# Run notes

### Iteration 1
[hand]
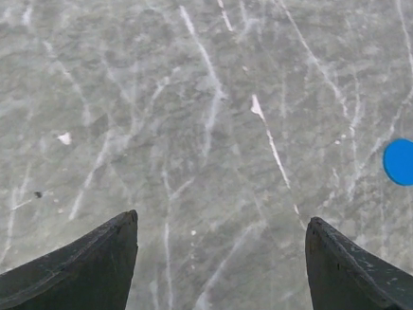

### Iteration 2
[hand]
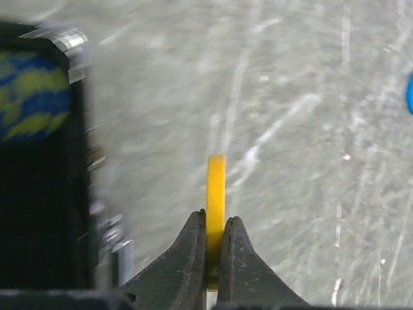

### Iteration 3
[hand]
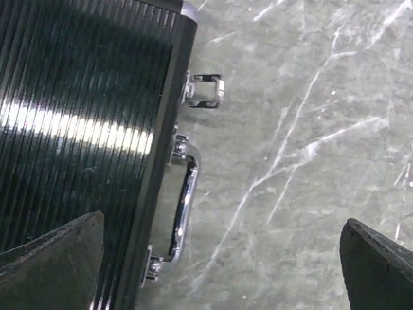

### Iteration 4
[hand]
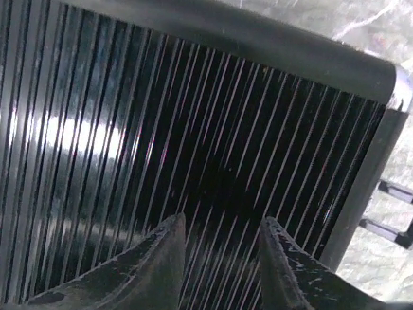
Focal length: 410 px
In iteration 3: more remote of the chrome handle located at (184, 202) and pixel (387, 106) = pixel (387, 106)
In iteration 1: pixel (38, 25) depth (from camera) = 37.9 centimetres
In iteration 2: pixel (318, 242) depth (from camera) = 36.8 centimetres
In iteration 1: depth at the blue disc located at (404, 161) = 41.6 centimetres
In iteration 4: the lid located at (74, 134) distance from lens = 14.0 centimetres
